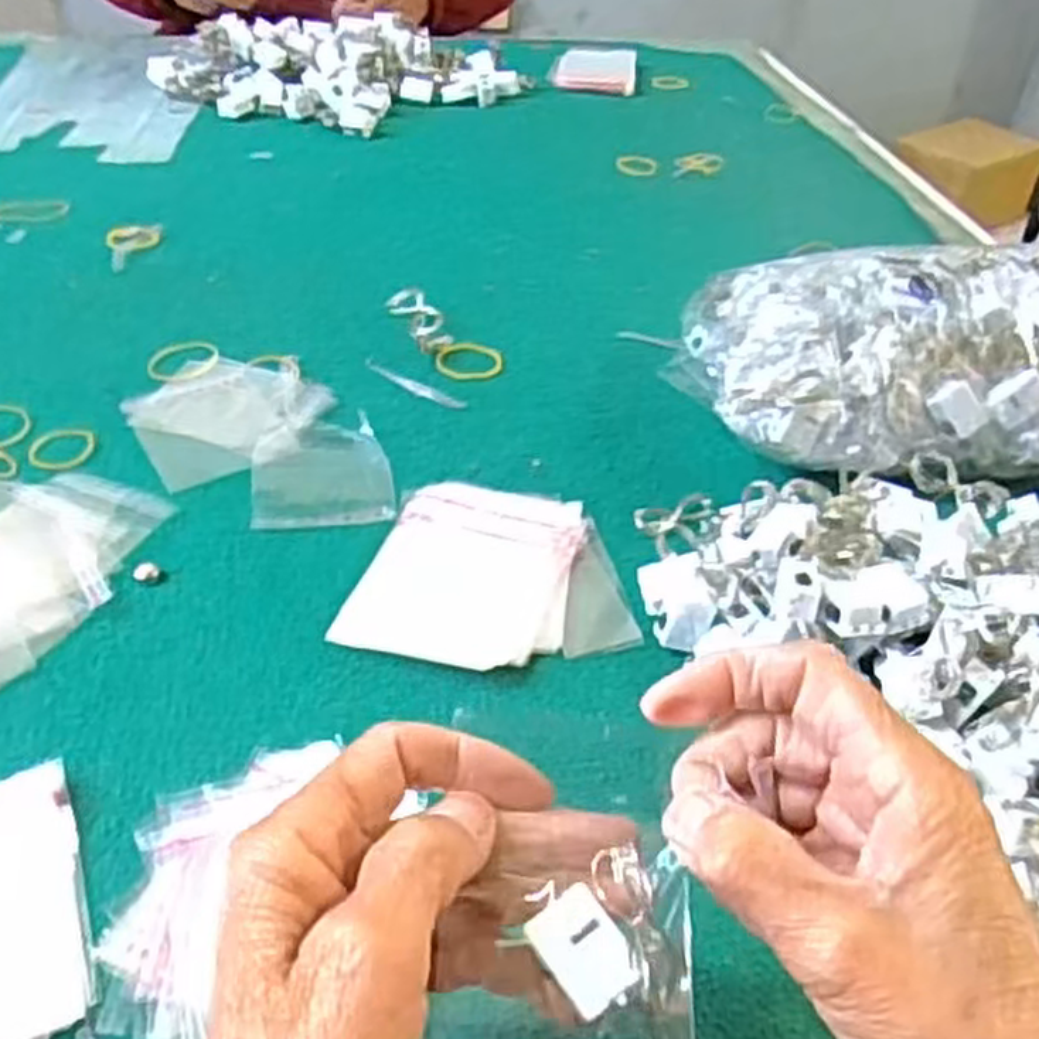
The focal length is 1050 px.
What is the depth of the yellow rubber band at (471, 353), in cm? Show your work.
Endpoints: (433, 361), (504, 361)
True size ≈ 4.1 cm
Size in the image = 504 - 433 = 71 px
Distance = focal length · true size / size in the image = 1050 · 4.1 / 71 = 60.6 cm
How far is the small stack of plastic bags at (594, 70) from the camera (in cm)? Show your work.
Endpoints: (552, 70), (636, 73)
True size ≈ 8.3 cm
Size in the image = √((636 - 552)² + (73 - 70)²) = 84 px
Distance = focal length · true size / size in the image = 1050 · 8.3 / 84 = 103.8 cm
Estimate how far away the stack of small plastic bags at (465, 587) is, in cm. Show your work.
Endpoints: (349, 593), (642, 641)
True size ≈ 13.1 cm
Size in the image = √((642 - 349)² + (641 - 593)²) = 297 px
Distance = focal length · true size / size in the image = 1050 · 13.1 / 297 = 46.3 cm
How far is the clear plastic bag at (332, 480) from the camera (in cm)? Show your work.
Endpoints: (250, 473), (392, 473)
True size ≈ 7.0 cm
Size in the image = 392 - 250 = 142 px
Distance = focal length · true size / size in the image = 1050 · 7.0 / 142 = 51.8 cm
